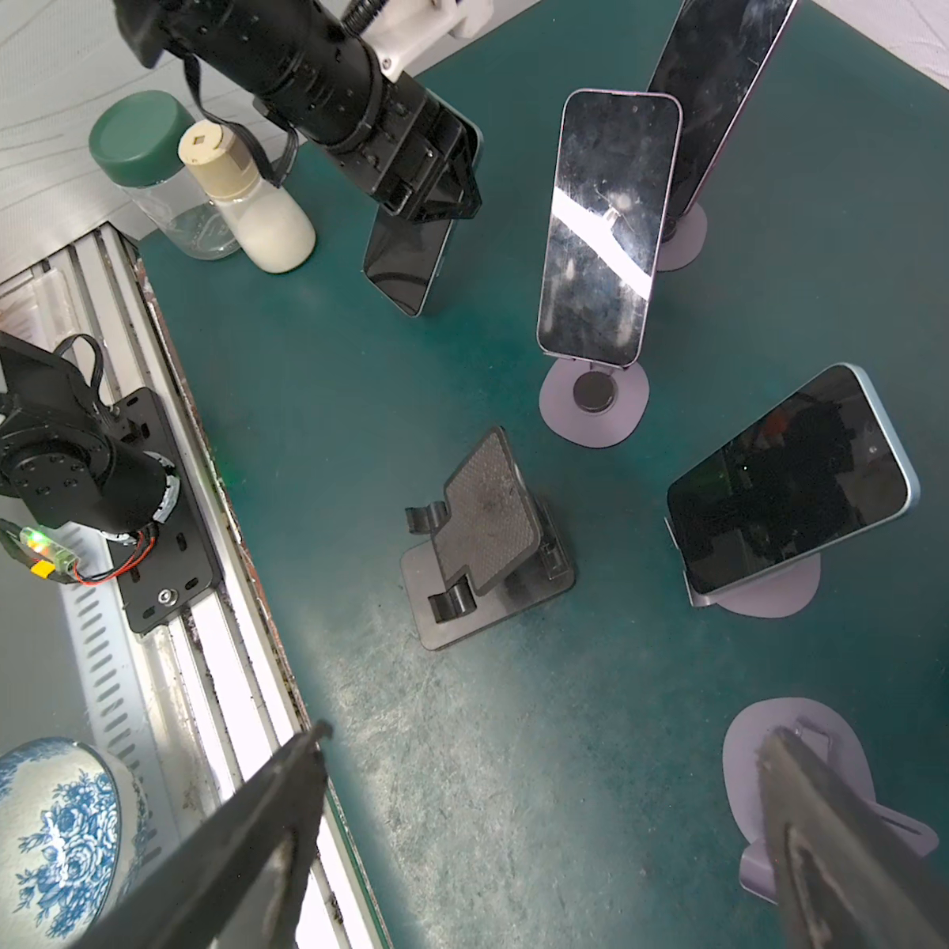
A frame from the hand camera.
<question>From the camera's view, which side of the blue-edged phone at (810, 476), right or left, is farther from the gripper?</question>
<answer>Right.</answer>
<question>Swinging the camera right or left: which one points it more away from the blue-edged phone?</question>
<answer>Left.</answer>
